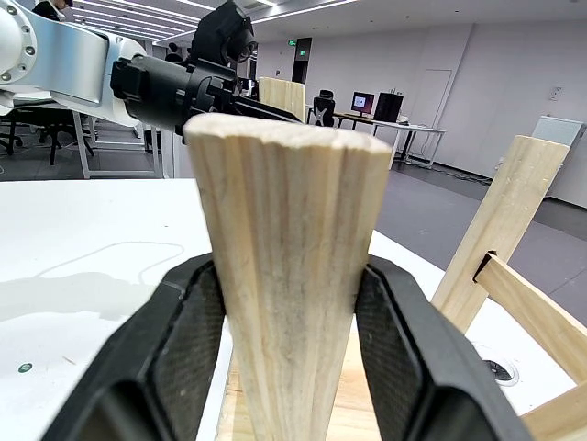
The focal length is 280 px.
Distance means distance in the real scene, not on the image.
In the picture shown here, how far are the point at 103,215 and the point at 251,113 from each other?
0.411 metres

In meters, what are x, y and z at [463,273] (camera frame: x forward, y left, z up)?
(0.200, -0.123, -0.025)

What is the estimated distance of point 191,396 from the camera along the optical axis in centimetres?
6.7

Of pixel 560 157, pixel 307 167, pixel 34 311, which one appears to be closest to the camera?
pixel 307 167

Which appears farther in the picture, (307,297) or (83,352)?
(83,352)

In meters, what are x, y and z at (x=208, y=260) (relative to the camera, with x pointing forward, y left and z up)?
(0.083, 0.025, -0.007)

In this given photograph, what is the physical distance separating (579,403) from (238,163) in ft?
0.623

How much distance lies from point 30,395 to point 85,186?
19.52 inches

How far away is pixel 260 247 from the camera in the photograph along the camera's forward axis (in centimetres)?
7.1

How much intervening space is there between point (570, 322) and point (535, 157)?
0.287 feet

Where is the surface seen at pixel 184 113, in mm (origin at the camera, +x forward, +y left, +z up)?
(214, 82, 95)

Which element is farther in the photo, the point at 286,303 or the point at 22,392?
the point at 22,392

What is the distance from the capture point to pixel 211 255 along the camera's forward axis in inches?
3.27

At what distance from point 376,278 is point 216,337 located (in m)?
0.050

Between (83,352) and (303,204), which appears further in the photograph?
(83,352)

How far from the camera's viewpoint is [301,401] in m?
0.101

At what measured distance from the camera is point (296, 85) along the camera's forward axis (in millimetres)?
211

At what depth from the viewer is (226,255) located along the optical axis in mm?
74

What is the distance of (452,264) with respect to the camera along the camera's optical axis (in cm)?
20.9

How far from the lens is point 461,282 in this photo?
203 mm

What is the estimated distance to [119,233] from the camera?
1.419 feet

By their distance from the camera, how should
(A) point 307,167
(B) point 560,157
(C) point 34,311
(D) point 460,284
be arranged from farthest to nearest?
(C) point 34,311, (D) point 460,284, (B) point 560,157, (A) point 307,167

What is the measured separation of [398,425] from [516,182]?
0.164 m
